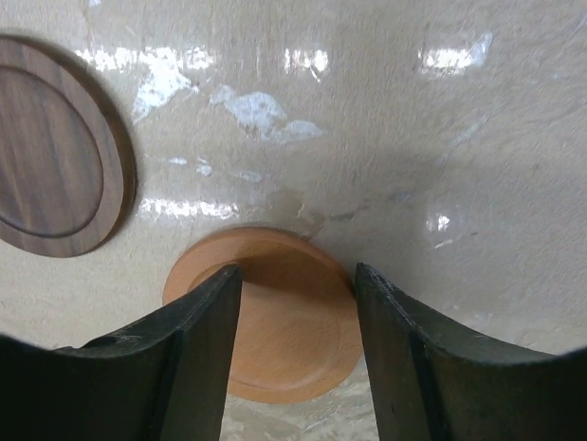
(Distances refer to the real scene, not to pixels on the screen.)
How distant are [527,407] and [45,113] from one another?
0.170 meters

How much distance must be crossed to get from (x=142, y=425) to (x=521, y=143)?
0.133 metres

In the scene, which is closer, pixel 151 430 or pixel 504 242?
pixel 151 430

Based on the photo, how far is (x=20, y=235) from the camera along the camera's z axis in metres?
0.167

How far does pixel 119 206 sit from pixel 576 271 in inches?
7.01

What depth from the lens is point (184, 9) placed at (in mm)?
126

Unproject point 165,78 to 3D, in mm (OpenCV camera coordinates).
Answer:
(-46, -51, 136)

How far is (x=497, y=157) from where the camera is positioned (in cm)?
12.6

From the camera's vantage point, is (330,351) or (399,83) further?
(330,351)

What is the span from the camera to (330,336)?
15.9 cm

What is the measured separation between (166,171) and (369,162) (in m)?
0.079

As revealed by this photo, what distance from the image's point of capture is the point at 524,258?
137mm

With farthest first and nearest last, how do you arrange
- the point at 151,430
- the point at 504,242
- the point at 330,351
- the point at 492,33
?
the point at 330,351
the point at 504,242
the point at 492,33
the point at 151,430

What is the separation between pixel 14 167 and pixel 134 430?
0.141 m

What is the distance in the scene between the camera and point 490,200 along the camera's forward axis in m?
0.131

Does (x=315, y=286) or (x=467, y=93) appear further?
(x=315, y=286)

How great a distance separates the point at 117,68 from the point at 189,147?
0.038 m

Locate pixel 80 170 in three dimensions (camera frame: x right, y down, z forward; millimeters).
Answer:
(-85, -20, 149)

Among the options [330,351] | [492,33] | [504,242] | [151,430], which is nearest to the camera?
[151,430]

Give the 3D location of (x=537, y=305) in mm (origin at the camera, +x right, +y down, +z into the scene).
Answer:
(96, 34, 143)

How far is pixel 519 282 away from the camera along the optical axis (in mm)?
140

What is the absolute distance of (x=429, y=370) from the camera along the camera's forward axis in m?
0.065

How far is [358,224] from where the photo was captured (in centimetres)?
14.3
